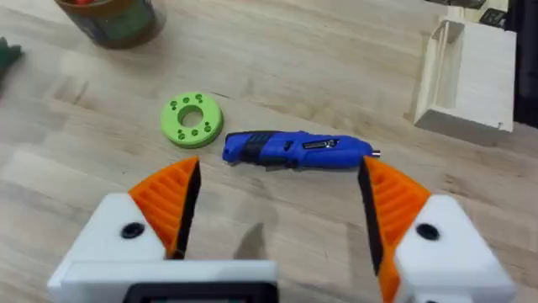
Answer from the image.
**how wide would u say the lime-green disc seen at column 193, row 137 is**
The real width of the lime-green disc seen at column 193, row 137 is roughly 86 mm.

